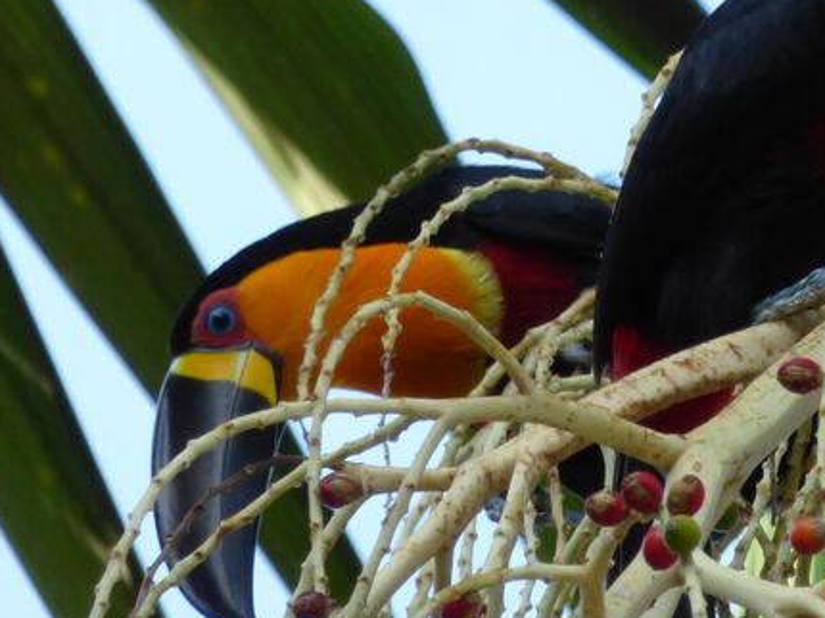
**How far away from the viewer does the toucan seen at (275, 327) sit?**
It's about 1.371 m away.

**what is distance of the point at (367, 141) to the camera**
Roughly 1.159 m.

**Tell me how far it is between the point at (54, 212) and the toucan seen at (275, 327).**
They're about 0.228 m apart.

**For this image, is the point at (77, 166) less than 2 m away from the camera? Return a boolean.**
true

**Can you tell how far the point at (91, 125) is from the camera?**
I'd say 1.153 m.

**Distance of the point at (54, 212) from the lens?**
Approximately 1.152 m.

